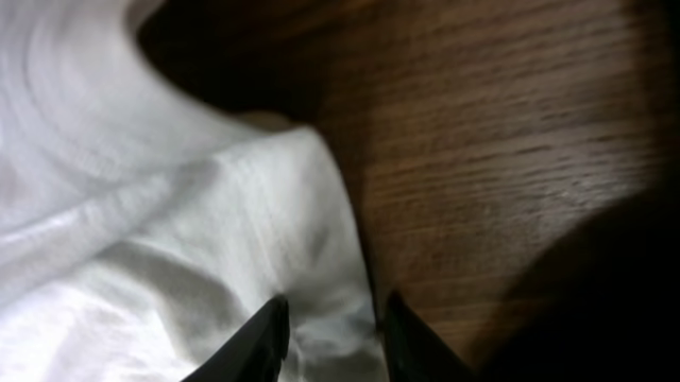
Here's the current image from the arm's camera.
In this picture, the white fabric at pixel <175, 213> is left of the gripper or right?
left
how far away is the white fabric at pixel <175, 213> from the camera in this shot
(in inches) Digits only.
3
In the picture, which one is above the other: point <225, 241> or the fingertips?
point <225, 241>
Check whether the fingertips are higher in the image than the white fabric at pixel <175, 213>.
no
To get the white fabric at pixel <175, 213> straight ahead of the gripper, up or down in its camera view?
up
